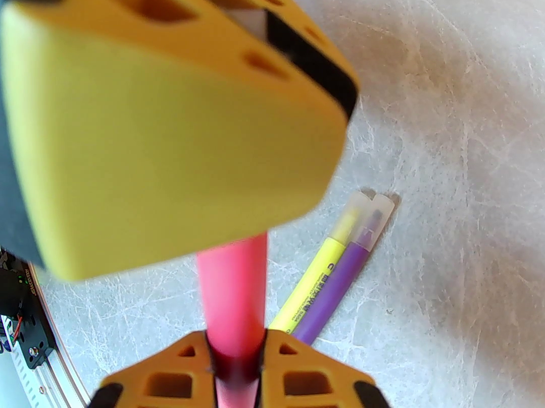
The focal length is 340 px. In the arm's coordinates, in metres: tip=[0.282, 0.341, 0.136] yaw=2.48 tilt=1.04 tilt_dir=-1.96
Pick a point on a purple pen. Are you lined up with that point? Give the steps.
Purple pen: pixel (336, 287)
Where the gripper would land if lowered vertically: (315, 334)
Error right in the picture: about 0.015 m
Error up in the picture: about 0.028 m
Picture right, in the arm's axes = (cos(yaw), sin(yaw)) = (cos(2.48), sin(2.48)) = (-0.789, 0.614)
Picture up, in the arm's axes = (-sin(yaw), cos(yaw)) = (-0.614, -0.789)
Move = error right * picture right + error up * picture up = 0.015 * (-0.789, 0.614) + 0.028 * (-0.614, -0.789) = (-0.029, -0.013) m
Goal = tip + move = (0.282, 0.341) + (-0.029, -0.013) = (0.253, 0.328) m
Length of the move = sqrt((-0.029)^2 + (-0.013)^2) = 0.032 m
Lined up (within 0.02 m)? 0.032 >= 0.02, so no
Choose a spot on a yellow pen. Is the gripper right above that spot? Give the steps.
Yellow pen: pixel (312, 279)
Where the gripper would land if lowered vertically: (315, 334)
Error right in the picture: about 0.000 m
Error up in the picture: about 0.036 m
Picture right, in the arm's axes = (cos(yaw), sin(yaw)) = (cos(2.48), sin(2.48)) = (-0.789, 0.614)
Picture up, in the arm's axes = (-sin(yaw), cos(yaw)) = (-0.614, -0.789)
Move = error right * picture right + error up * picture up = 0.000 * (-0.789, 0.614) + 0.036 * (-0.614, -0.789) = (-0.022, -0.028) m
Goal = tip + move = (0.282, 0.341) + (-0.022, -0.028) = (0.260, 0.313) m
Length of the move = sqrt((-0.022)^2 + (-0.028)^2) = 0.036 m
Lined up (within 0.02 m)? 0.036 >= 0.02, so no
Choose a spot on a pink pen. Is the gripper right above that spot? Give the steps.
Pink pen: pixel (236, 285)
Where the gripper would land if lowered vertically: (315, 334)
Error right in the picture: about 0.011 m, after correcting for the viewing angle (in raw pixels, the point is left of the landing spot)
Error up in the picture: about 0.011 m
Picture right, in the arm's axes = (cos(yaw), sin(yaw)) = (cos(2.48), sin(2.48)) = (-0.789, 0.614)
Picture up, in the arm's axes = (-sin(yaw), cos(yaw)) = (-0.614, -0.789)
Move = error right * picture right + error up * picture up = 0.011 * (-0.789, 0.614) + 0.011 * (-0.614, -0.789) = (-0.015, -0.002) m
Goal = tip + move = (0.282, 0.341) + (-0.015, -0.002) = (0.267, 0.339) m
Length of the move = sqrt((-0.015)^2 + (-0.002)^2) = 0.015 m
Lined up (within 0.02 m)? 0.015 < 0.02, so yes
